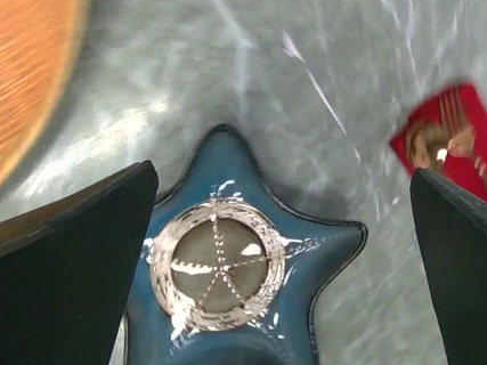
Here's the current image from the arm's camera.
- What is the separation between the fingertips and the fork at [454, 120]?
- 27.8 cm
